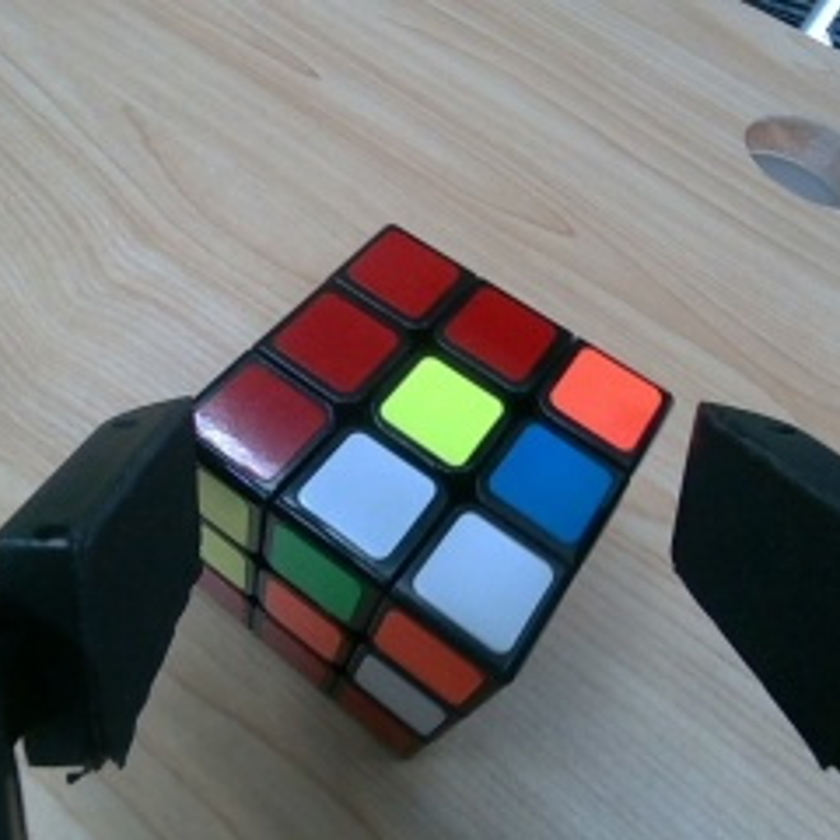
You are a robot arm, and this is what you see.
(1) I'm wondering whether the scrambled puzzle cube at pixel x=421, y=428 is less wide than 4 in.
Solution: Yes
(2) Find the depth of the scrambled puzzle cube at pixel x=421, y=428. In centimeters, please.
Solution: 8.9 cm
